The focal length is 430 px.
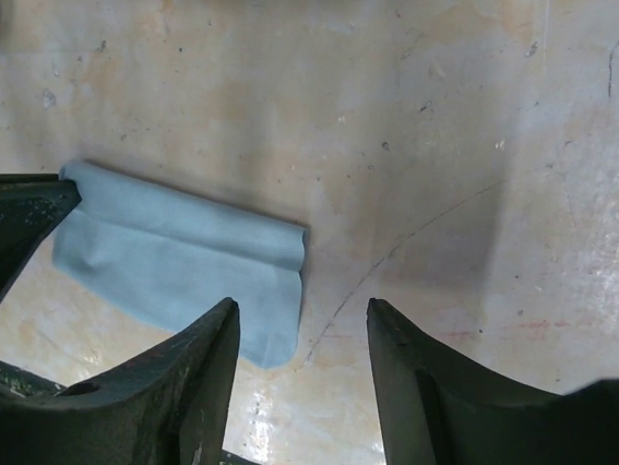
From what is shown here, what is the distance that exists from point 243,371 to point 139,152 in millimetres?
109

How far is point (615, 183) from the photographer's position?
0.122 m

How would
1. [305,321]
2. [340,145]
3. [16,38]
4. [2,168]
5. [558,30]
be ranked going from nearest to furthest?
1. [558,30]
2. [340,145]
3. [305,321]
4. [16,38]
5. [2,168]

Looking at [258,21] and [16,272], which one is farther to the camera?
[16,272]

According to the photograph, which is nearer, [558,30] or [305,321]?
[558,30]

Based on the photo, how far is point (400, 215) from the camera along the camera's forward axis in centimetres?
14.9

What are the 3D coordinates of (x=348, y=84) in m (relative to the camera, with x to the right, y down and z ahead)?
(0.013, -0.050, 0.147)

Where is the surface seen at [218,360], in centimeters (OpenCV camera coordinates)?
(-2.4, 3.4, 11.3)

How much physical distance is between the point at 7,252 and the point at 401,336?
0.175 m

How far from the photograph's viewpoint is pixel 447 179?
141 mm

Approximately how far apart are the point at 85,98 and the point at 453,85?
0.159 meters

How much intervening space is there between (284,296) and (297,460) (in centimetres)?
8.2

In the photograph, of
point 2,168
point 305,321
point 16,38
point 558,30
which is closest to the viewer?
point 558,30

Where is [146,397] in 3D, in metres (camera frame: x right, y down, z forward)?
(-0.026, 0.026, 0.067)

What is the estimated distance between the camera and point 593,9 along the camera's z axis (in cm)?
11.6

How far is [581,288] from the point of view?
0.431 feet

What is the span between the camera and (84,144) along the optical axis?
20.2 cm

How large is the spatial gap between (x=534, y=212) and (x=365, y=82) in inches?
2.71

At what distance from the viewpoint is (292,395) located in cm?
18.7

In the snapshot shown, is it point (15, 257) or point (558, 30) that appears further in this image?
point (15, 257)

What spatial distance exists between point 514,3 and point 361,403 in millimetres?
150

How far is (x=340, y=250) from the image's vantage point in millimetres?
162

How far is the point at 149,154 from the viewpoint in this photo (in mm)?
188
